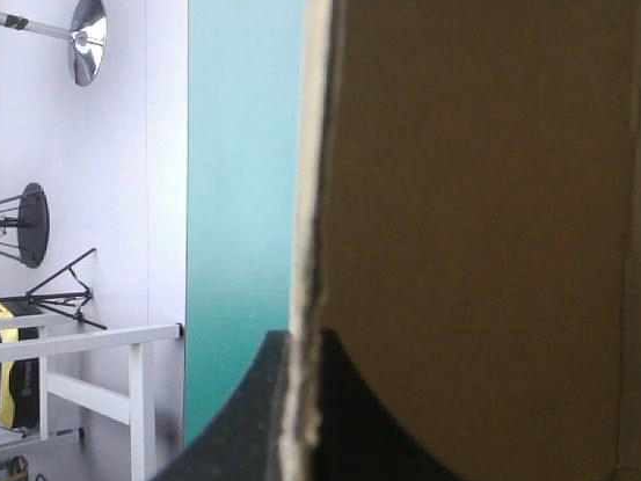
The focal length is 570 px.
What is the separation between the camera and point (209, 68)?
1.808ft

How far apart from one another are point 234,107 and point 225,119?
0.059 ft

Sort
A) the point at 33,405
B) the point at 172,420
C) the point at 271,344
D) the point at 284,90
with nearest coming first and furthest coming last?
the point at 271,344, the point at 284,90, the point at 172,420, the point at 33,405

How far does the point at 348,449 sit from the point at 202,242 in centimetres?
50.1

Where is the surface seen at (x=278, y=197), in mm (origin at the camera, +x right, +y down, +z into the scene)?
(-35, -36, 472)

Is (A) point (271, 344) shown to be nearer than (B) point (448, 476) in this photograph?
No

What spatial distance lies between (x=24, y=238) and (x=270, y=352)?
347.2 cm

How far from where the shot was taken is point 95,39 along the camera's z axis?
257.6 cm

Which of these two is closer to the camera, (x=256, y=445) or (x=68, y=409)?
(x=256, y=445)

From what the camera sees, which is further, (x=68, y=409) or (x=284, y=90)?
(x=68, y=409)

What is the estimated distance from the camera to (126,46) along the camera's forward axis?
240.5cm

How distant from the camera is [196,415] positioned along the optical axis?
56.9cm

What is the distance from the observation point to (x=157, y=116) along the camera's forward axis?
219.8 cm

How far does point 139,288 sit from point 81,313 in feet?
1.894

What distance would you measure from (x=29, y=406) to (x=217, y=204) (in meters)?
2.571

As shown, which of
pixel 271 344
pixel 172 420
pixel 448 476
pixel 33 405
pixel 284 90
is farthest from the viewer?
pixel 33 405

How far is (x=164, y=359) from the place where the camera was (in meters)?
2.050

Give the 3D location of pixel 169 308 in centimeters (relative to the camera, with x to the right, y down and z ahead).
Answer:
(-55.7, 25.3, 211.2)

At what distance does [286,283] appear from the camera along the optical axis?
464 millimetres

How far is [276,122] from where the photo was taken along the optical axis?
0.473 m

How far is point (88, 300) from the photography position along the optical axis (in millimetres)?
2613

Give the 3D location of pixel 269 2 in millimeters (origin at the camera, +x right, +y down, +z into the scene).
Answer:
(-43, -203, 482)
